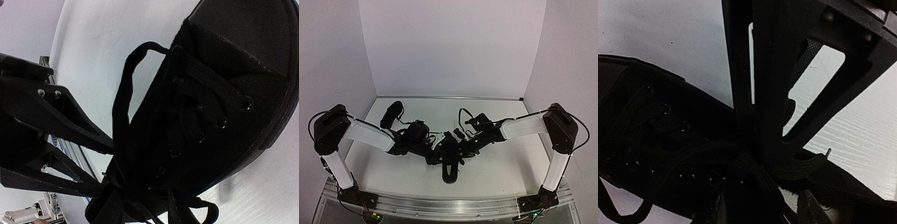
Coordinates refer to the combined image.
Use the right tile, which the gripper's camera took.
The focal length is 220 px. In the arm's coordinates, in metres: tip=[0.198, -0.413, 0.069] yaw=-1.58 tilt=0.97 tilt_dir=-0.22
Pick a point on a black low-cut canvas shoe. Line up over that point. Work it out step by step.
Black low-cut canvas shoe: at (621, 103)
Spot straight below the gripper: (760, 197)
Offset right in the picture ≈ -0.082 m
Offset up in the picture ≈ 0.044 m
Picture right, in the arm's axes = (cos(yaw), sin(yaw)) = (cos(-1.58), sin(-1.58)) = (-0.009, -1.000)
Picture up, in the arm's axes = (-sin(yaw), cos(yaw)) = (1.000, -0.009)
Move = offset right × picture right + offset up × picture up = -0.082 × (-0.009, -1.000) + 0.044 × (1.000, -0.009) = (0.045, 0.082) m
New position = tip + move = (0.198, -0.413) + (0.045, 0.082) = (0.243, -0.331) m
Distance to move = √(0.045² + 0.082²) = 0.094 m
Lined up already (within 0.02 m)? 0.094 ≥ 0.02, so no
